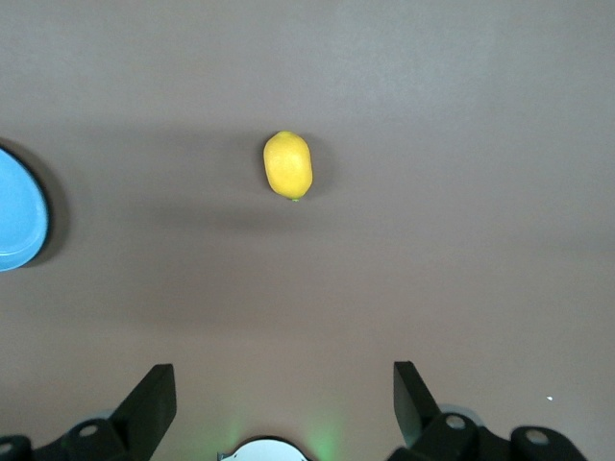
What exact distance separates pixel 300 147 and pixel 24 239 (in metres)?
0.437

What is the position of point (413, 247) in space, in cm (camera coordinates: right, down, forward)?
(15.1, 2.2, 54.1)

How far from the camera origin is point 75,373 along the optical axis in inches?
25.17

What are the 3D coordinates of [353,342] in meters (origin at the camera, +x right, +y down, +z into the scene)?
(0.070, 0.178, 0.599)

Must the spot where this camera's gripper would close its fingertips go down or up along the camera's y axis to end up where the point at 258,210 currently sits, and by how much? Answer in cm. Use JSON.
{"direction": "up", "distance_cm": 9.0}

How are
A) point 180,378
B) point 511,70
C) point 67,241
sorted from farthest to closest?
point 180,378 > point 67,241 > point 511,70

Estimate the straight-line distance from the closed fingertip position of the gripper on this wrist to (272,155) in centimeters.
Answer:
33.2

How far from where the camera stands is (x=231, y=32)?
0.453m

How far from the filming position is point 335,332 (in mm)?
594

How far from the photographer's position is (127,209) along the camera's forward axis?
0.536 m

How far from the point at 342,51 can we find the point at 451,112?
159 mm

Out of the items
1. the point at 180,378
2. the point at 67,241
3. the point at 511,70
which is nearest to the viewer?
the point at 511,70

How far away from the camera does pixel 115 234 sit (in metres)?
0.549

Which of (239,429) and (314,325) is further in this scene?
(239,429)

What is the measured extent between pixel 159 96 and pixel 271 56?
0.511ft

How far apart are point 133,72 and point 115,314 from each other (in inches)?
14.57

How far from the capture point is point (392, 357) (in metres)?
0.607

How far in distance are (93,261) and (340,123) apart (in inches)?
16.66

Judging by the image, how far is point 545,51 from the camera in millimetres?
449

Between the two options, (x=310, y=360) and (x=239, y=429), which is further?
(x=239, y=429)

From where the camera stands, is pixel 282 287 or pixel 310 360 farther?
pixel 310 360

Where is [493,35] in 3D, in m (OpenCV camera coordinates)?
(0.221, -0.238, 0.444)

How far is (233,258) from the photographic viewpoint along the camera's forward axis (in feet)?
1.826

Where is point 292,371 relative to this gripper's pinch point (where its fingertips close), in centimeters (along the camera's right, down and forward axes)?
(-1.8, 17.4, 45.9)

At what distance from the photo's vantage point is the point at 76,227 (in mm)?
547

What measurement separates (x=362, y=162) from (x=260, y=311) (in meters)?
0.277

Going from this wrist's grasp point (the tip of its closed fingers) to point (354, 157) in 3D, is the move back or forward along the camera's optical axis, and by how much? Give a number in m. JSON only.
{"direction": "forward", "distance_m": 0.337}
